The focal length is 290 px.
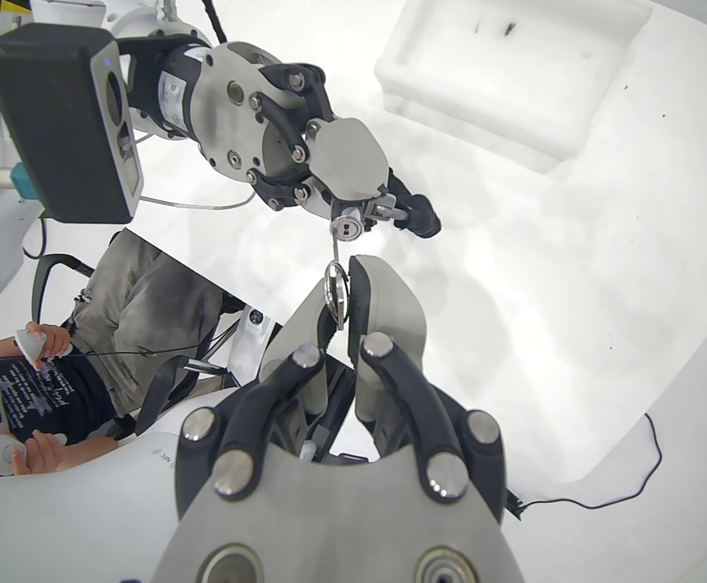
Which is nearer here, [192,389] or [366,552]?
[366,552]

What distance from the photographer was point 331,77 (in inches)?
15.60

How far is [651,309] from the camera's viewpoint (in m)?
0.329

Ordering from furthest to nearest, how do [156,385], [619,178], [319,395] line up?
1. [156,385]
2. [619,178]
3. [319,395]

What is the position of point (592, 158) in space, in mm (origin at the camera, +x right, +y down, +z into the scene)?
(287, -159, 317)

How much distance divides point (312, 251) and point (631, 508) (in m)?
1.517

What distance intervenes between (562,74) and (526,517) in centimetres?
148.2

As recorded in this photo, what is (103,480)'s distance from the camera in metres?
0.319

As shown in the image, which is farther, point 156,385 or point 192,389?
point 192,389

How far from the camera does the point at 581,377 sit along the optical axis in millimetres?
374

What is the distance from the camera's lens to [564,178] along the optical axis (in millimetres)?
332

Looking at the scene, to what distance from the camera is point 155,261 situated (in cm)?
72.3

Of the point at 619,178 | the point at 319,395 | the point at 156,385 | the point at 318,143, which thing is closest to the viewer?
the point at 319,395

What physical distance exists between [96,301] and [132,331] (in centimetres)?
16.1

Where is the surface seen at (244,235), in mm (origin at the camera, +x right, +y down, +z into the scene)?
(-198, -99, 504)

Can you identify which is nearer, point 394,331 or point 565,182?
point 394,331

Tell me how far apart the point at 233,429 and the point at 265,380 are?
0.058 feet

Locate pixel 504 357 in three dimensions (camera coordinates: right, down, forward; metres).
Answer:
(0.213, 0.094, 0.403)

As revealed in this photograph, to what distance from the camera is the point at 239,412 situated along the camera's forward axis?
7.2cm

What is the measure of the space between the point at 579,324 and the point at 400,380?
0.400 m

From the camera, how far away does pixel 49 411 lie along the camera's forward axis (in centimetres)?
63.6

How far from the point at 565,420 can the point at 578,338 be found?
0.405 feet

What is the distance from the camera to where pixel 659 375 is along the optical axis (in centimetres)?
34.0
